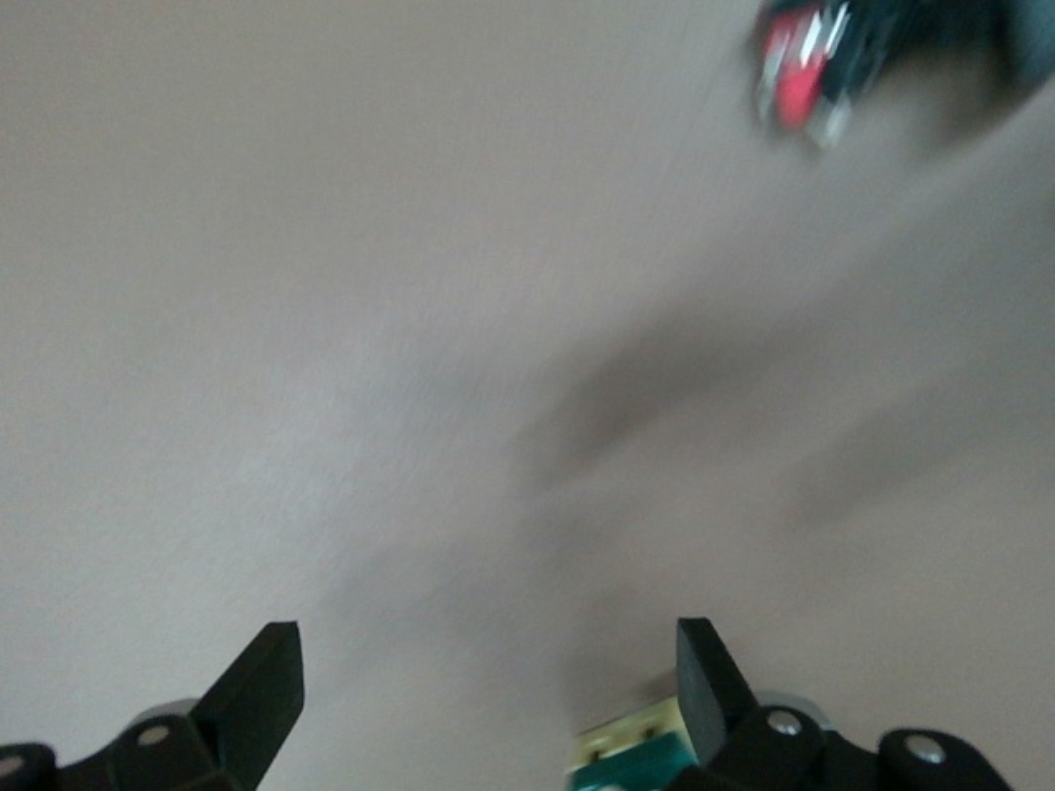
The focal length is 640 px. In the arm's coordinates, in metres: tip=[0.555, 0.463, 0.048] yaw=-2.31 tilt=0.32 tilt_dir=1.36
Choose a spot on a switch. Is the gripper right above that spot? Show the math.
Switch: pixel (637, 750)
Spot straight below the gripper: (540, 535)
Error right in the image ≈ 0.037 m
Error up in the image ≈ -0.067 m
Image right, in the arm's axes = (cos(yaw), sin(yaw)) = (cos(-2.31), sin(-2.31)) = (-0.674, -0.739)
Image up, in the arm's axes = (-sin(yaw), cos(yaw)) = (0.739, -0.674)
Move = error right · image right + error up · image up = 0.037 · (-0.674, -0.739) + (-0.067) · (0.739, -0.674) = (-0.074, 0.018) m
New position = tip + move = (0.555, 0.463) + (-0.074, 0.018) = (0.481, 0.481) m
Distance to move = √((-0.074)² + 0.018²) = 0.076 m
Lined up (within 0.02 m)? 0.076 ≥ 0.02, so no
